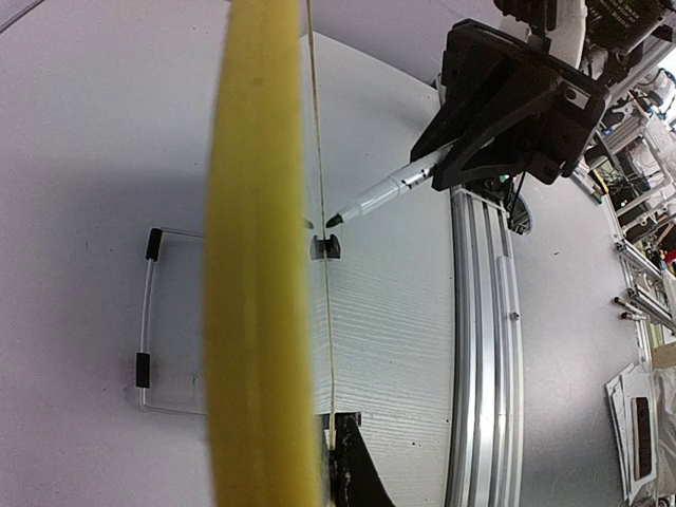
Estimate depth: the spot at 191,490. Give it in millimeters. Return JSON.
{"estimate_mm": 213}
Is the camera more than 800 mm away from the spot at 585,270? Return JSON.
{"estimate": false}
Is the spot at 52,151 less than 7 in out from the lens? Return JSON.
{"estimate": false}
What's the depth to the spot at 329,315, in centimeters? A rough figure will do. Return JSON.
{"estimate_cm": 32}
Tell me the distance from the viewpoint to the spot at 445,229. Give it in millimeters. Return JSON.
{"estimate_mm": 436}
